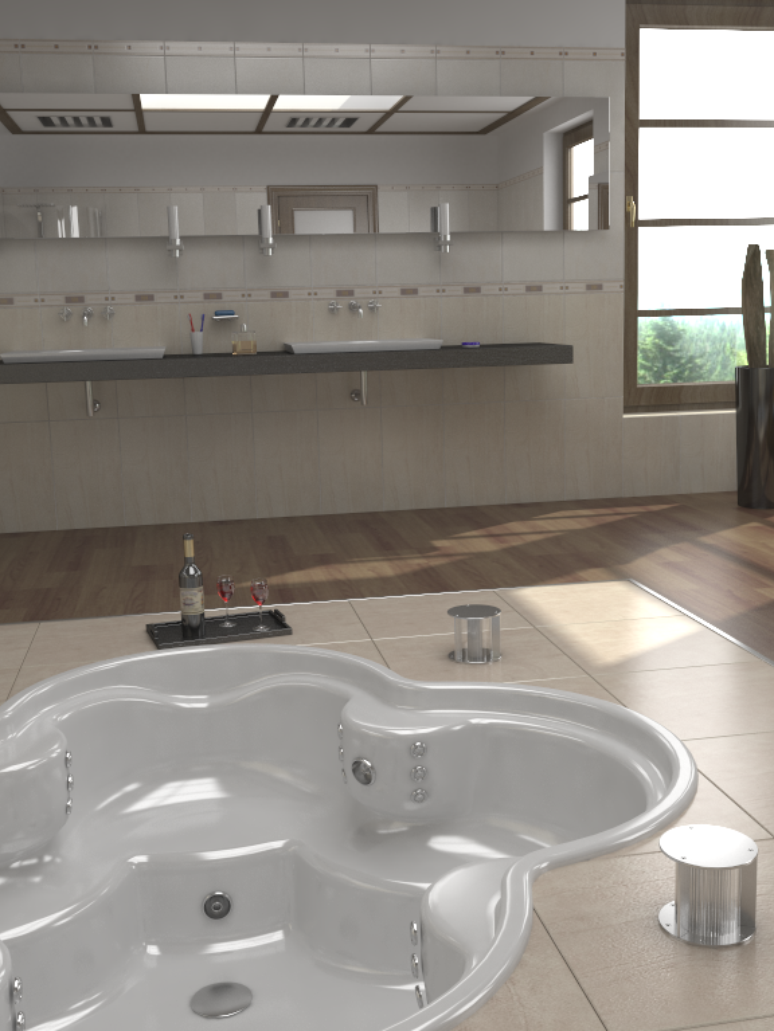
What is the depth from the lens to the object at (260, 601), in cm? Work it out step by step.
Edge pixels: (259, 577), (261, 623)
True span across the line of sight ≈ 13.8 cm
Span in the image = √((261 - 259)² + (623 - 577)²) = 46 px
Focal length ≈ 1190 px
Distance = focal length · true span / span in the image = 1190 · 13.8 / 46 = 357.0 cm
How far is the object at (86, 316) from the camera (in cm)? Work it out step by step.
Edge pixels: (59, 315), (114, 315)
True span across the line of sight ≈ 23.9 cm
Span in the image = 114 - 59 = 55 px
Distance = focal length · true span / span in the image = 1190 · 23.9 / 55 = 517.1 cm
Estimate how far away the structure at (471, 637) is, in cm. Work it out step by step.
Edge pixels: (475, 603), (475, 663)
True span across the line of sight ≈ 16.5 cm
Span in the image = 663 - 603 = 60 px
Distance = focal length · true span / span in the image = 1190 · 16.5 / 60 = 327.2 cm
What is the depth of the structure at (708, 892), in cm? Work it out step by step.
Edge pixels: (706, 824), (706, 946)
True span across the line of sight ≈ 19.1 cm
Span in the image = 946 - 824 = 122 px
Distance = focal length · true span / span in the image = 1190 · 19.1 / 122 = 186.3 cm
